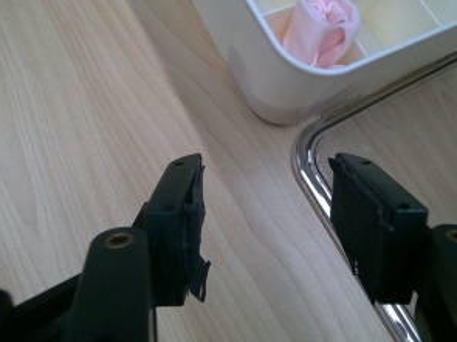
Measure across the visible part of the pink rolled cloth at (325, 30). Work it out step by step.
True span ≈ 3.9 cm
Opposite edges: (291, 13), (352, 43)
Span in the image = √((352 − 291)² + (43 − 13)²) = 68 px
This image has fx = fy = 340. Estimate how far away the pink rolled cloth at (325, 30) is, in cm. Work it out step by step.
Distance = focal length × true span / span in the image = 340 × 3.9 / 68 = 19.5 cm
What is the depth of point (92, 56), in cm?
22.0
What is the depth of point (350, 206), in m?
0.09
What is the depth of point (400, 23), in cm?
24.0
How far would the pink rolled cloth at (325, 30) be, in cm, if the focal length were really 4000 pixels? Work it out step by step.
Distance = focal length × true span / span in the image = 4000 × 3.9 / 68 = 229.4 cm
